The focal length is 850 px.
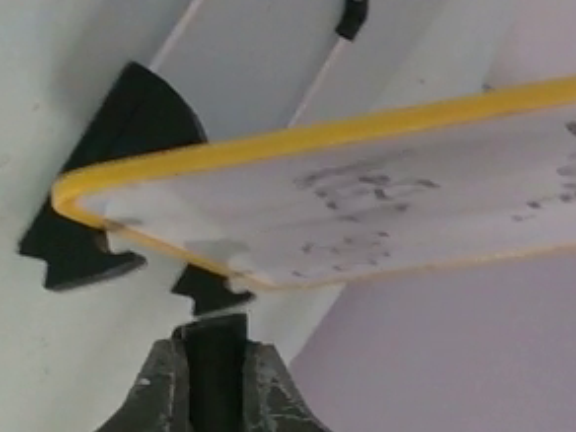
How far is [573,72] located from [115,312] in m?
0.591

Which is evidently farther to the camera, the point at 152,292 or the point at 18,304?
the point at 152,292

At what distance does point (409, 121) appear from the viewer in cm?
20.2

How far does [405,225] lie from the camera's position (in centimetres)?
33.2

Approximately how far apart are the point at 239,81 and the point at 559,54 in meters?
0.539

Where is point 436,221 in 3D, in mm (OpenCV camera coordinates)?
(57, 3, 334)

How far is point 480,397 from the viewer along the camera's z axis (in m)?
0.818

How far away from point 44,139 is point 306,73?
0.622ft

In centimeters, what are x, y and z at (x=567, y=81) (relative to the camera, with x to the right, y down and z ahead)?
(6.2, -3.0, 19.7)

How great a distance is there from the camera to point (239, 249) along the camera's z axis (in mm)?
337

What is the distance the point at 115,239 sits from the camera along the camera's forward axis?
26.7 centimetres

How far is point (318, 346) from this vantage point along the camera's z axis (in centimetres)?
84.1

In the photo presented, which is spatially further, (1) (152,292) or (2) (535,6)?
(2) (535,6)

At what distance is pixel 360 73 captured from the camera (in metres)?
0.491

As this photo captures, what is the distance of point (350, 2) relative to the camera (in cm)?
41.1

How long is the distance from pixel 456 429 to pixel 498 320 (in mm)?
117

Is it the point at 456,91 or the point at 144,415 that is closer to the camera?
the point at 144,415

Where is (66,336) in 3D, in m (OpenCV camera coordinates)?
(-0.089, 0.048, 0.331)

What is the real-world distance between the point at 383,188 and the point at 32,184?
107 mm

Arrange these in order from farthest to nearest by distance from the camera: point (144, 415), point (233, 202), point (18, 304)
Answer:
point (18, 304) > point (233, 202) > point (144, 415)

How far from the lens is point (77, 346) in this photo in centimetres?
34.6

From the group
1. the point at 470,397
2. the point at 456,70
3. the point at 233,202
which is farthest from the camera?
the point at 470,397

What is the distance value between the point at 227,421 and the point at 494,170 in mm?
151
